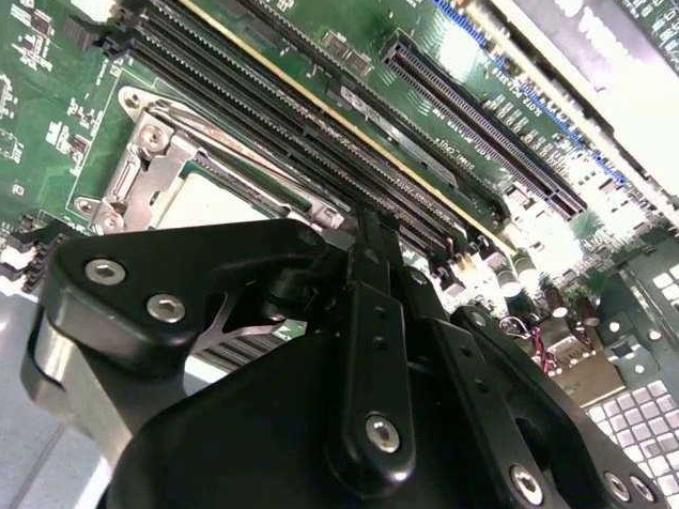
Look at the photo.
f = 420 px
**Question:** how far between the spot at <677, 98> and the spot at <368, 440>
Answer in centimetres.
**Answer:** Approximately 7.3 cm.

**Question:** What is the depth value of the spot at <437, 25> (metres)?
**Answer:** The camera is 0.124 m from the spot at <437, 25>.

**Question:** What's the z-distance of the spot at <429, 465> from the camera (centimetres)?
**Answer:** It's about 6.9 cm away.

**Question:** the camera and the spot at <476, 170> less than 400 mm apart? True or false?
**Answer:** True.

